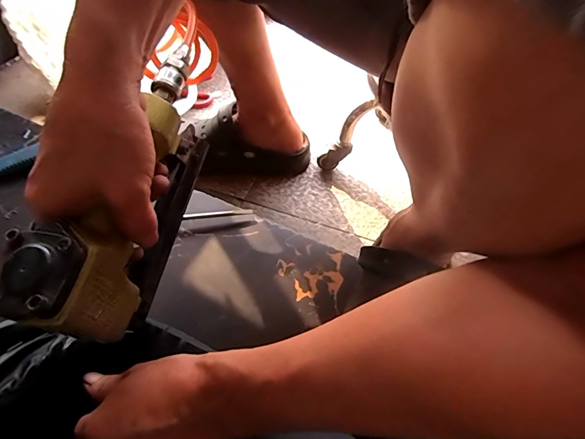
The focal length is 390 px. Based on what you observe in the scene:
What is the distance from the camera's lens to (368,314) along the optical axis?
0.208 m

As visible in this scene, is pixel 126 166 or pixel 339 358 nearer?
pixel 339 358

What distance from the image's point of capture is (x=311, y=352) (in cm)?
21.5

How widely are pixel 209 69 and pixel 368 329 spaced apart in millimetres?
333

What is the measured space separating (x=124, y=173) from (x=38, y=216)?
0.054 meters

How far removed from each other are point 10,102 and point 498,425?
0.916 m

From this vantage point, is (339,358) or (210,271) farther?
(210,271)

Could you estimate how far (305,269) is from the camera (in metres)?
0.459

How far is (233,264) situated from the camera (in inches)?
17.99

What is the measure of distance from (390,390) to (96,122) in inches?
7.85

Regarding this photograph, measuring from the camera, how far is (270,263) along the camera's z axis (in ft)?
1.510

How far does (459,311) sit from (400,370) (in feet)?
0.117

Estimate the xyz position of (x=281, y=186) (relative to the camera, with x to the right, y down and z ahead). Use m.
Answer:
(-0.018, -0.054, 0.627)

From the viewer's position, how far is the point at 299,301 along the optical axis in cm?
43.4

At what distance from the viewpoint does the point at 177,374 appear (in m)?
0.271

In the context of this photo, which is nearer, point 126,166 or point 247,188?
point 126,166

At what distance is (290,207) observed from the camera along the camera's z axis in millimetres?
600

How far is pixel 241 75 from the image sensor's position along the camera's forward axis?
1.633 ft

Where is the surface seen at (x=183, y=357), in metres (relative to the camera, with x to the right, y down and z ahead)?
(-0.077, 0.098, 0.282)

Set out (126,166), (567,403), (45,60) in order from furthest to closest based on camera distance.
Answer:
(45,60) → (126,166) → (567,403)

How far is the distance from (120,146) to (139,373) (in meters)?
0.165

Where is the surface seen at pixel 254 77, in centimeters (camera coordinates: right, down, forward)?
(-5.0, -18.8, 50.9)

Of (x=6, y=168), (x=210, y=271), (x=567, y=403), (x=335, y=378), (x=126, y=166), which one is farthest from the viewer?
(x=6, y=168)
